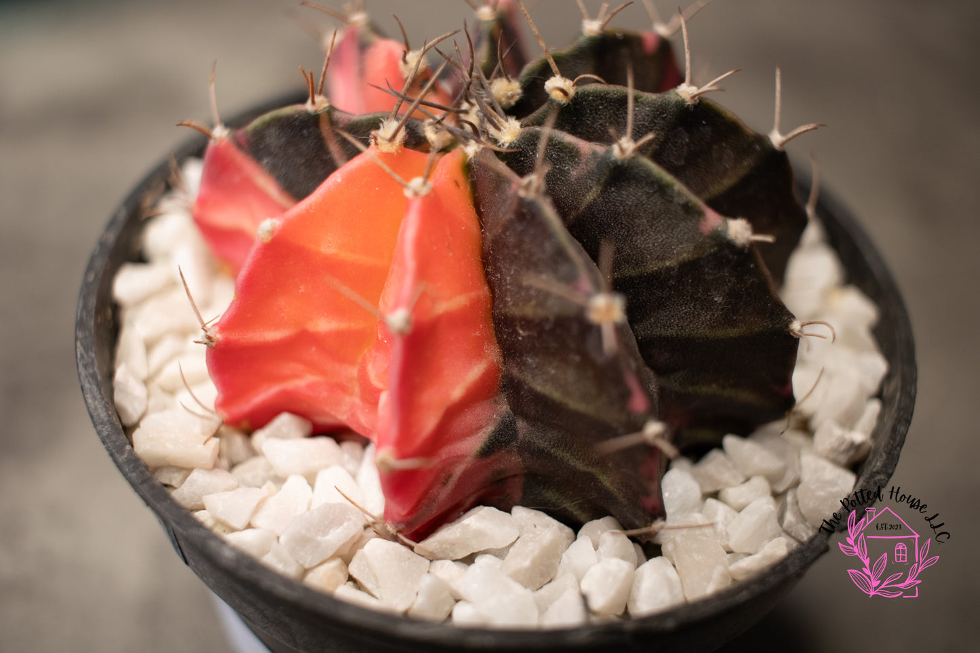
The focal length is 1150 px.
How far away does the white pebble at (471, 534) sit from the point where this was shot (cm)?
Around 11.1 cm.
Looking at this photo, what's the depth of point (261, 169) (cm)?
Estimated at 12.1 cm.
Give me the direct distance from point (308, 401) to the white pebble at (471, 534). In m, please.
Close to 0.022 m.
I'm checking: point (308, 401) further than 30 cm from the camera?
No
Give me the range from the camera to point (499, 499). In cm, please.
That's 11.6 cm.
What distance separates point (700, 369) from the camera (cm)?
It's roughly 11.4 cm from the lens.
